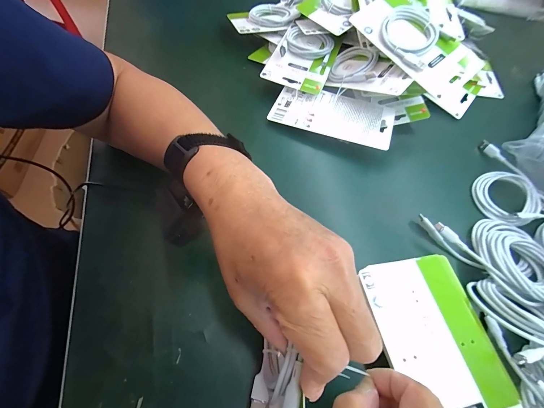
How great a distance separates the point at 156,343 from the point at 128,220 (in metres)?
0.135

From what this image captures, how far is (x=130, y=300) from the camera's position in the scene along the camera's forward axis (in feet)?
0.853

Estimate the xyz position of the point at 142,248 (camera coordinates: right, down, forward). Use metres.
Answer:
(-0.139, 0.048, 0.289)

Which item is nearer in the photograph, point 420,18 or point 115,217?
point 115,217

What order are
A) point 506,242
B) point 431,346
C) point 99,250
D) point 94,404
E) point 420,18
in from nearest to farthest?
1. point 94,404
2. point 431,346
3. point 99,250
4. point 506,242
5. point 420,18

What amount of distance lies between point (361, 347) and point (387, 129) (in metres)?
0.338

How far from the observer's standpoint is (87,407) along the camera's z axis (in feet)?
0.707

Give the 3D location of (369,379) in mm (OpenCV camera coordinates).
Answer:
(74, 132, 203)

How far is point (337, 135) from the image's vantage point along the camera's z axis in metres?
0.390

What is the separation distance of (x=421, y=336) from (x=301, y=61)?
422 mm

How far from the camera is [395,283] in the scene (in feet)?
0.927

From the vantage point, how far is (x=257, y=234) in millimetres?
160

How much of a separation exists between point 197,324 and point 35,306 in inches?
5.58

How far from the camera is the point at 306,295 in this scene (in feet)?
0.430

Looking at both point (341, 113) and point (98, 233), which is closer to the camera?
point (98, 233)

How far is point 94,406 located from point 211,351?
3.77 inches

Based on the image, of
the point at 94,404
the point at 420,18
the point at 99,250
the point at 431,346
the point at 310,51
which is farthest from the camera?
the point at 310,51

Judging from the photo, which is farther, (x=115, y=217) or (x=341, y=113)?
(x=341, y=113)

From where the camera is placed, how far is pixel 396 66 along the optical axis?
0.386 meters

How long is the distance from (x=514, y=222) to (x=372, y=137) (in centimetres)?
20.7

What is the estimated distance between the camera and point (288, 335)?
136mm

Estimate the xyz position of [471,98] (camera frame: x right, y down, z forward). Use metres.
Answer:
(0.342, -0.182, 0.463)

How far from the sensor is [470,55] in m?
0.380
